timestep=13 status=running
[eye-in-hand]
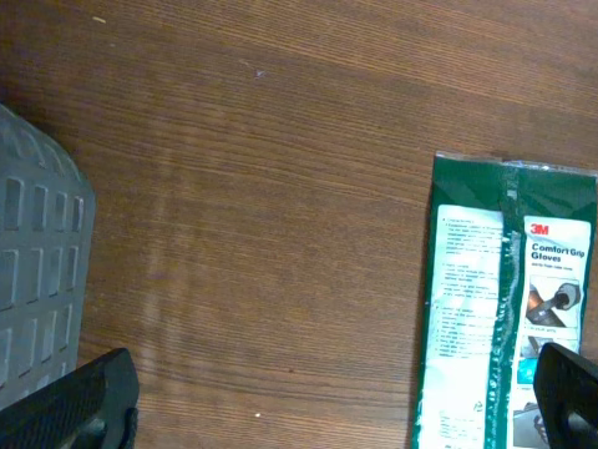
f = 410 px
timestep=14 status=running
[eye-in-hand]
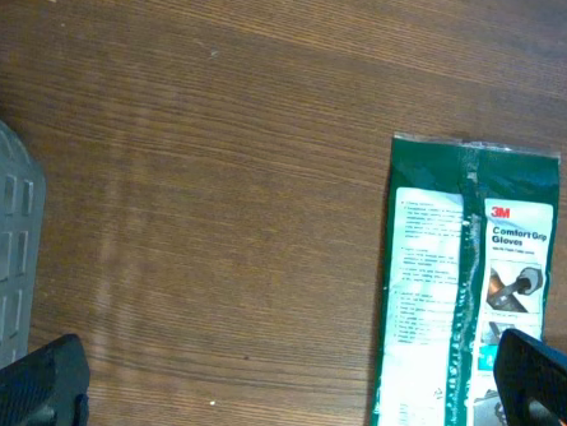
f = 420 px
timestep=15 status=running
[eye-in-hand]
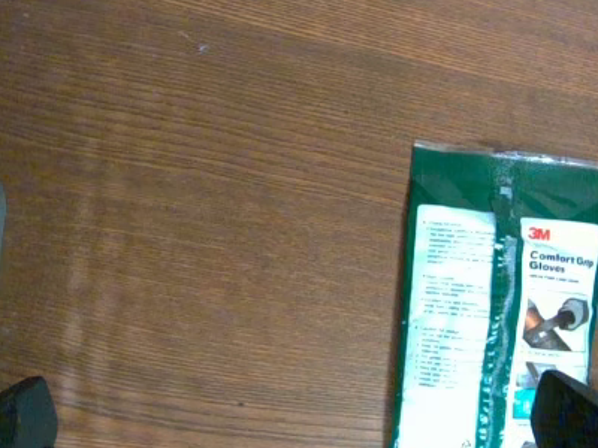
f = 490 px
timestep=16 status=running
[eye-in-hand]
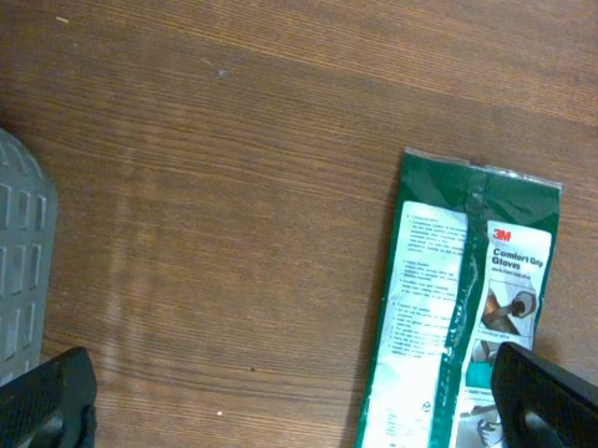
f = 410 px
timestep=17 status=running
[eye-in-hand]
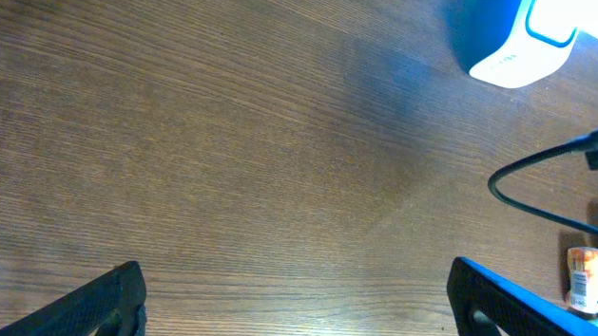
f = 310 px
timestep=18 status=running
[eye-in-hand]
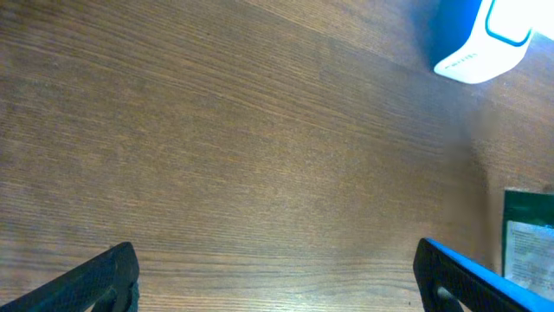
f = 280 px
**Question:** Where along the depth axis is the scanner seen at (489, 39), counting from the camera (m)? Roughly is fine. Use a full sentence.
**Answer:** The camera sees the scanner seen at (489, 39) at a depth of 0.31 m.

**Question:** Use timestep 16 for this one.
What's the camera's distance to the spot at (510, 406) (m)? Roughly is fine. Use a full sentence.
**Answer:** The depth of the spot at (510, 406) is 0.09 m.

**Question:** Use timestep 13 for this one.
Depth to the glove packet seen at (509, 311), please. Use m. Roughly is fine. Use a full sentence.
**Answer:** The camera is separated from the glove packet seen at (509, 311) by 0.30 m.

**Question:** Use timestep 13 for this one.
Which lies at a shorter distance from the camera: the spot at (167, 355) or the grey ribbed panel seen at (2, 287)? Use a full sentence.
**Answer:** In the comparison between the spot at (167, 355) and the grey ribbed panel seen at (2, 287), the closer to the camera is the grey ribbed panel seen at (2, 287).

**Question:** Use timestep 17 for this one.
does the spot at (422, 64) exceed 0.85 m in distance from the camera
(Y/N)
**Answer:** N

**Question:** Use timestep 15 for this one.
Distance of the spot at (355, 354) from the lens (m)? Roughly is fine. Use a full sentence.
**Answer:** From the lens, the spot at (355, 354) is about 0.32 m away.

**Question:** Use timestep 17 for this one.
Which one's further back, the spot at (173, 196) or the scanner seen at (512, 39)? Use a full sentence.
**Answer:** As for the spot at (173, 196) and the scanner seen at (512, 39), the farther away is the scanner seen at (512, 39).

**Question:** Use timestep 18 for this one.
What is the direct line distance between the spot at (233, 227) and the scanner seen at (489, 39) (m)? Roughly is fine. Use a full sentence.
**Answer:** The distance separating the spot at (233, 227) and the scanner seen at (489, 39) is roughly 0.34 m.

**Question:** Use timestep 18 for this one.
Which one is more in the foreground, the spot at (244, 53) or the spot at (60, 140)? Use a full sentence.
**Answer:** Depth-wise, of the spot at (244, 53) and the spot at (60, 140), the nearer is the spot at (60, 140).

